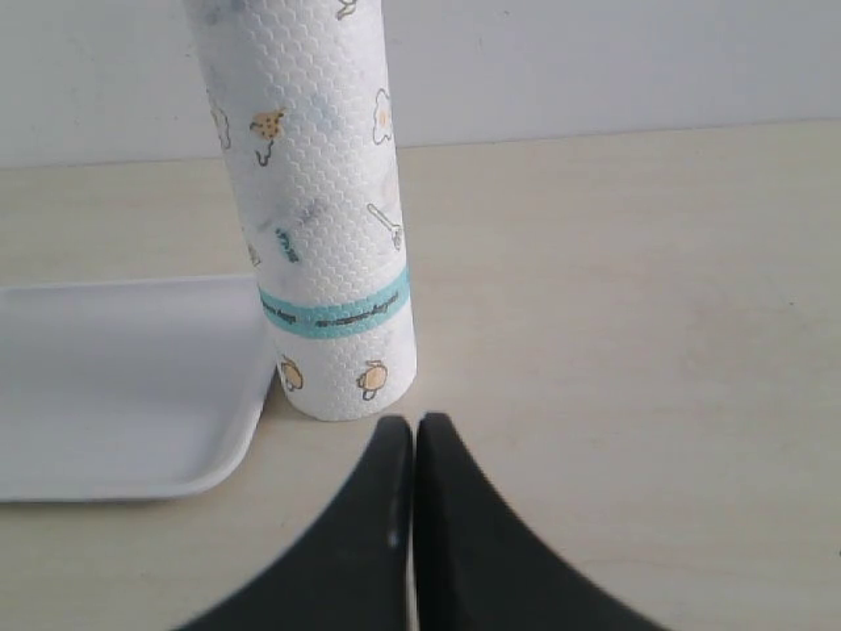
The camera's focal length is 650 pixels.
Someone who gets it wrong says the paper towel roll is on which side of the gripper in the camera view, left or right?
right
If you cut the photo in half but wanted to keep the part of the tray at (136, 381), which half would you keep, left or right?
left
